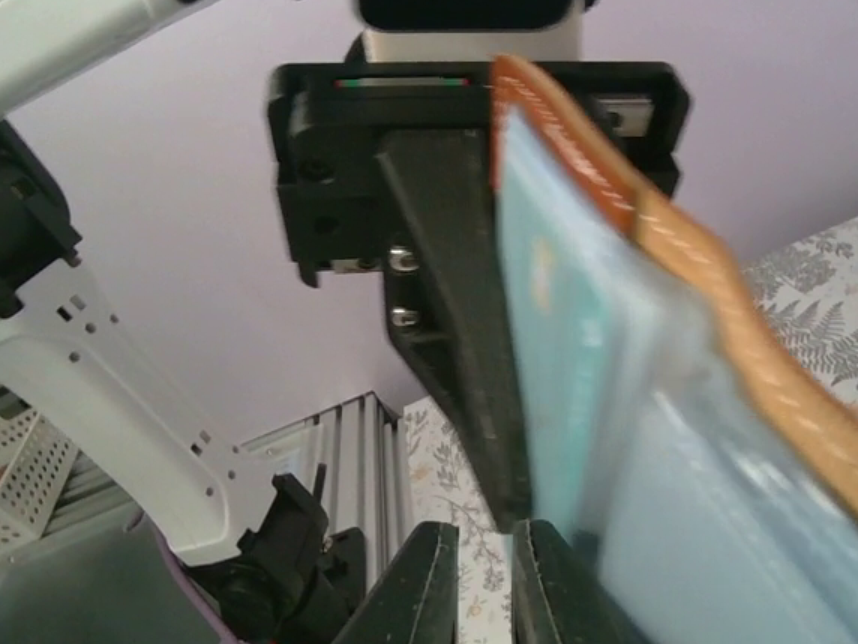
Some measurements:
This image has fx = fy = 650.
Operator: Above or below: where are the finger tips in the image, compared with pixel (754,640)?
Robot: above
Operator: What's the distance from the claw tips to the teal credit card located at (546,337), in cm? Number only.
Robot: 3.4
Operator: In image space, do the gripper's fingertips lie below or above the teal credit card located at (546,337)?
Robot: below
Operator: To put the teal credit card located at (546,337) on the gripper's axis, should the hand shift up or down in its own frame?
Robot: up
